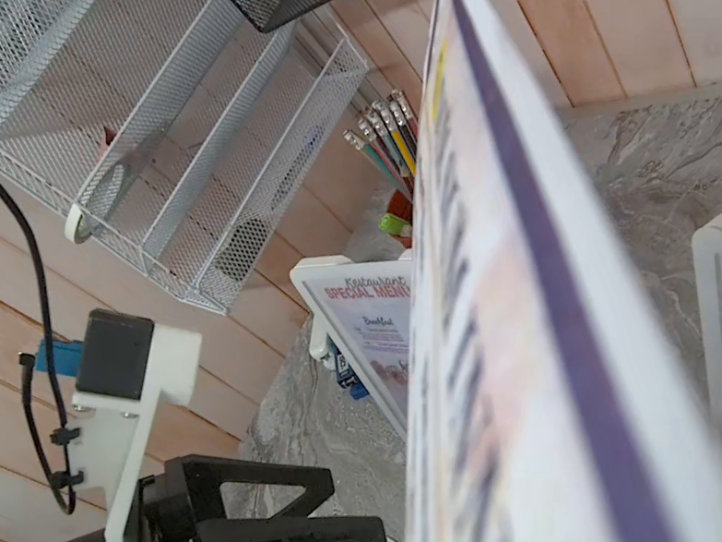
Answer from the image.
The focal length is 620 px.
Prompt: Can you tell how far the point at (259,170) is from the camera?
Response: 72.2 cm

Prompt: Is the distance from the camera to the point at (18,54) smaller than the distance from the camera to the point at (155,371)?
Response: no

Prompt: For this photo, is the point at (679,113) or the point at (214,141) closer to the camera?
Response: the point at (679,113)

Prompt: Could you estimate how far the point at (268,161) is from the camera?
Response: 70.0 cm

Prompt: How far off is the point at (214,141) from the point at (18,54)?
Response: 17.5 cm

